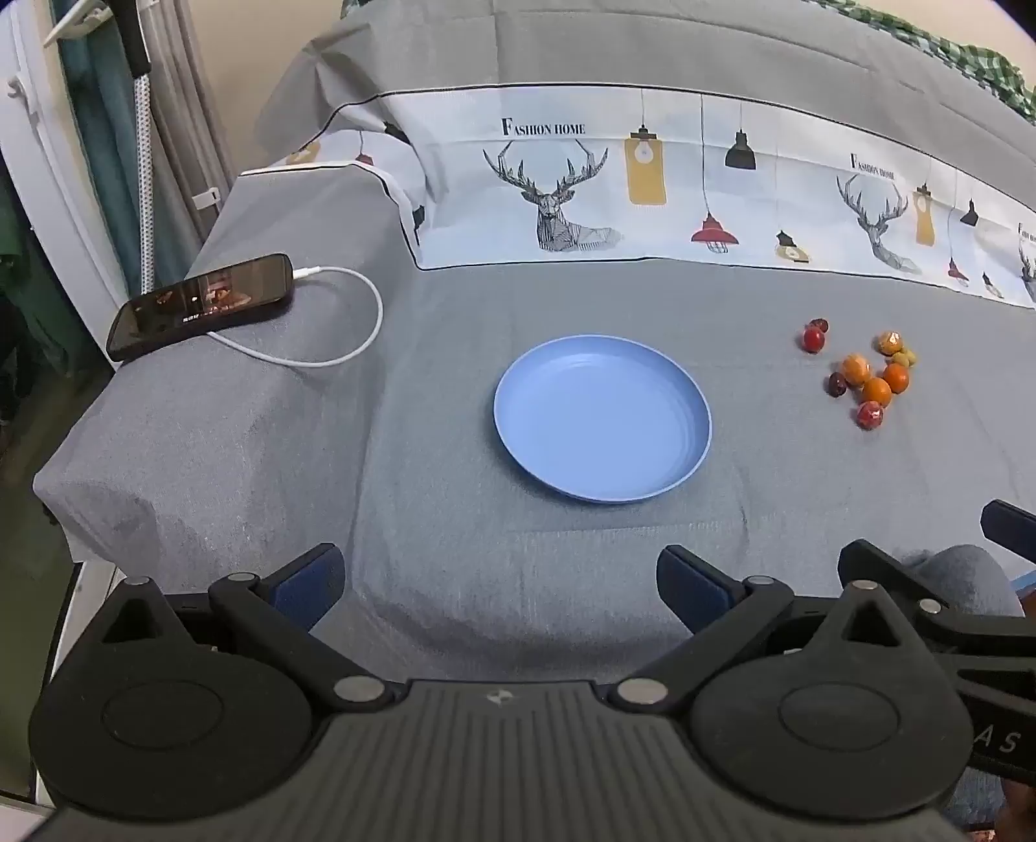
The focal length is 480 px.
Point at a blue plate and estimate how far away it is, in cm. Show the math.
Location: (602, 419)
Opposite edges: (495, 419), (710, 419)
Size in the image = 710 - 495 = 215 px
Actual size: about 20.2 cm
Distance from the camera = focal length * actual size / size in the image = 480 * 20.2 / 215 = 45.1 cm
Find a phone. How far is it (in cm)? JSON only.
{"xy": [250, 291], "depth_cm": 32.6}
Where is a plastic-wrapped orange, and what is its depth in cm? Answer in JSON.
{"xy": [875, 390], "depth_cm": 42.9}
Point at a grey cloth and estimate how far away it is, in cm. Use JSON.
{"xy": [210, 463], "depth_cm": 25.3}
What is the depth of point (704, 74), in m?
0.554
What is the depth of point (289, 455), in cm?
30.1
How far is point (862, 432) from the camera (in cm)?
42.2
